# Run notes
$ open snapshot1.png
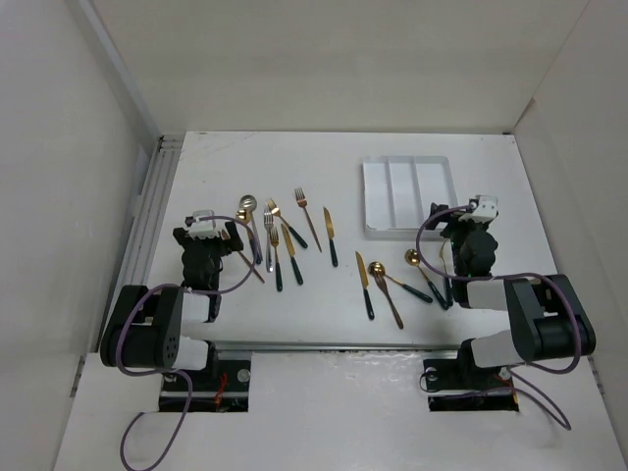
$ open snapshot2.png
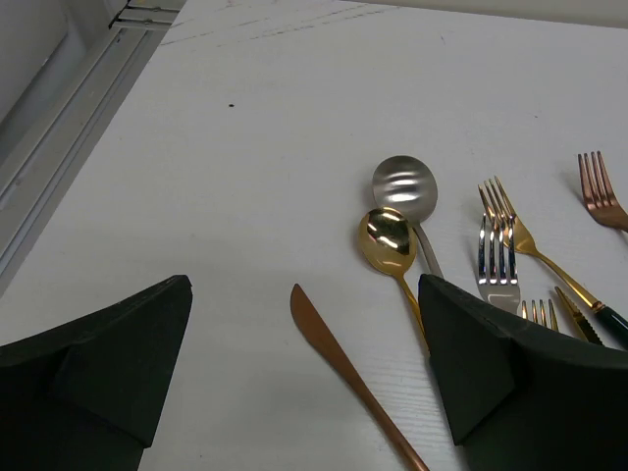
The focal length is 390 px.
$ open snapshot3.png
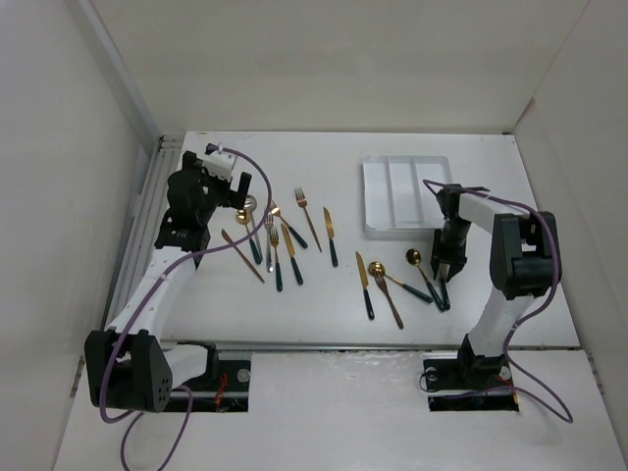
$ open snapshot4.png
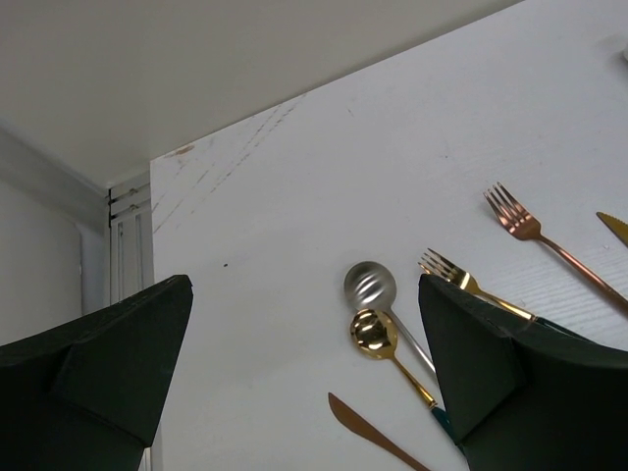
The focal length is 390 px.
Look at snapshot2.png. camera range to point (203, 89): 0.350 m
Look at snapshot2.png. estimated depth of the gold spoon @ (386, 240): 0.241 m
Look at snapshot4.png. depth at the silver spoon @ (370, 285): 0.359 m
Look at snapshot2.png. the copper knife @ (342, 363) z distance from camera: 0.216 m
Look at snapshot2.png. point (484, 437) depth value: 0.092 m
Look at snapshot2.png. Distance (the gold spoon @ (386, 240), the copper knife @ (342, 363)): 0.079 m
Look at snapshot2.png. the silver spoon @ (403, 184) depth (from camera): 0.265 m
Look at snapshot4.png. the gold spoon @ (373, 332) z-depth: 0.339 m
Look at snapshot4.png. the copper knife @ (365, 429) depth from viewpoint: 0.328 m
